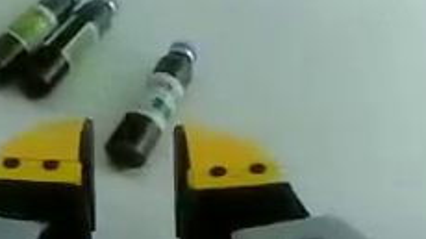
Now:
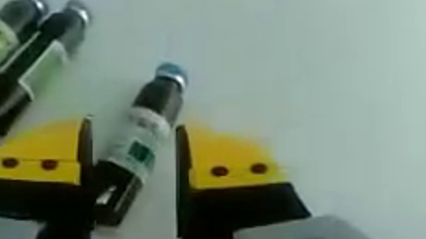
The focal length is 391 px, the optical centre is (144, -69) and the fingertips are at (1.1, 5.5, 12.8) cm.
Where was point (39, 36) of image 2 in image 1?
[76, 18]
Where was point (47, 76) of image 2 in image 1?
[81, 53]
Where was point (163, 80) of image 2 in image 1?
[178, 55]
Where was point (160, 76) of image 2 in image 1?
[176, 51]
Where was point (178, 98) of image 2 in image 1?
[191, 70]
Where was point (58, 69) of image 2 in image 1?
[91, 47]
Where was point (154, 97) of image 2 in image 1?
[172, 67]
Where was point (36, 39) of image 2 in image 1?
[73, 21]
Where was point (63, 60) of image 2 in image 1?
[95, 40]
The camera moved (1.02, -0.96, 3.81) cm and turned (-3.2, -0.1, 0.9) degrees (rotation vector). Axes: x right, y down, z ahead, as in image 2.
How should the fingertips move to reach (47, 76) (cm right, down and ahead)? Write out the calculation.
Match in image 1: (81, 53)
Lens distortion: too large to triangulate
Depth ≈ 14.0 cm
Right of the camera ≈ -3.7 cm
Down from the camera ≈ 5.6 cm
Offset = (right, down, depth) - fingertips = (-3.7, 5.6, 14.0) - (1.1, 5.5, 12.8) = (-4.8, 0.1, 1.2) cm
Between the fingers? maybe
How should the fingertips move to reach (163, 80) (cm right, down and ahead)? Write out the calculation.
Match in image 1: (178, 55)
Lens distortion: small
Without the rotation = (178, 55) rotated by (3.2, 0.1, -0.9) degrees = (180, 31)
Disparity in y = 31 - 80 = -49 px
Pixels from centre = 31 - (-69) = 100 px
Depth = (focal length × move down - pixels from centre × move ahead) / disparity = (391 × (-0.96) - 100 × 3.81) / (-49) = (-375.36 - 381) / (-49) = -756.36 / (-49) = 15.4 cm
Right of the camera ≈ 0.8 cm
Down from the camera ≈ 6.2 cm
Offset = (right, down, depth) - fingertips = (0.8, 6.2, 15.4) - (1.1, 5.5, 12.8) = (-0.3, 0.7, 2.6) cm
Between the fingers? no
